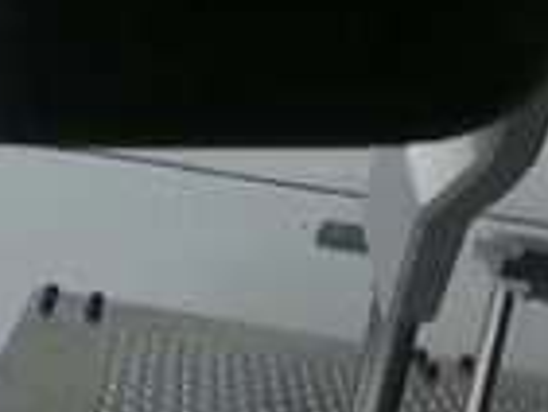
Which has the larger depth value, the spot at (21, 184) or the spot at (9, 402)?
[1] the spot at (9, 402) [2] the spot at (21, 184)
[2] the spot at (21, 184)
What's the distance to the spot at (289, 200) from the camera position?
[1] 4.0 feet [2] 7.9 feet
[1] 4.0 feet
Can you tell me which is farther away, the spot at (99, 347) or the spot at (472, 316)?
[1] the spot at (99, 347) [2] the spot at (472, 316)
[2] the spot at (472, 316)
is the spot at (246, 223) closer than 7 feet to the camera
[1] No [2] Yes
[2] Yes
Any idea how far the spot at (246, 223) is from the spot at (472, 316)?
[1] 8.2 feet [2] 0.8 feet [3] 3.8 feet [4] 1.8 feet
[2] 0.8 feet
